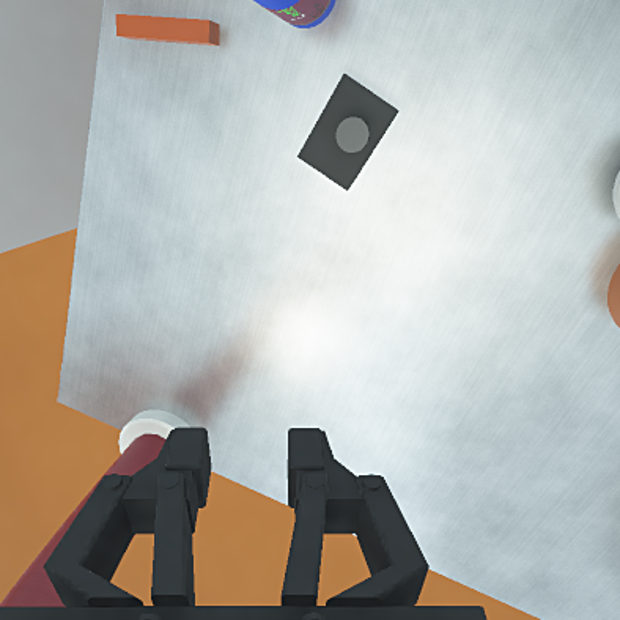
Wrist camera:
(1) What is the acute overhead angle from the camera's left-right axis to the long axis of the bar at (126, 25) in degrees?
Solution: 6°.
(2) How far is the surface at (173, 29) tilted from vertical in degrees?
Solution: 90°.
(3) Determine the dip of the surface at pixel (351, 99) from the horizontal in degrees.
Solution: 0°.
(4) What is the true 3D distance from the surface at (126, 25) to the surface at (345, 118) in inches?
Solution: 6.8in.
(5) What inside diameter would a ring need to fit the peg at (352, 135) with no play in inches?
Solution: 0.9in.
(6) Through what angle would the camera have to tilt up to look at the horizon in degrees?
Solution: 66°.
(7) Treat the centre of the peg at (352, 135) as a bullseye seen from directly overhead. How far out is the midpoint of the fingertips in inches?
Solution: 3.1in.
